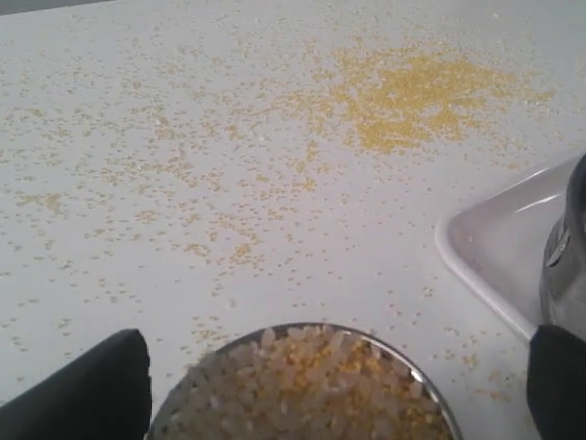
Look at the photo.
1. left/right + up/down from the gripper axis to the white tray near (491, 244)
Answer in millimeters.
It's 80 millimeters to the right and 28 millimeters down in the gripper's frame.
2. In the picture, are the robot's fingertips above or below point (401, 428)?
The robot's fingertips appear above point (401, 428) in the picture.
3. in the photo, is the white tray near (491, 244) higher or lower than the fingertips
The white tray near (491, 244) is higher in the photo.
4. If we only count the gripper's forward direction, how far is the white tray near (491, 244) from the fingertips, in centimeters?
About 14.1 centimeters.
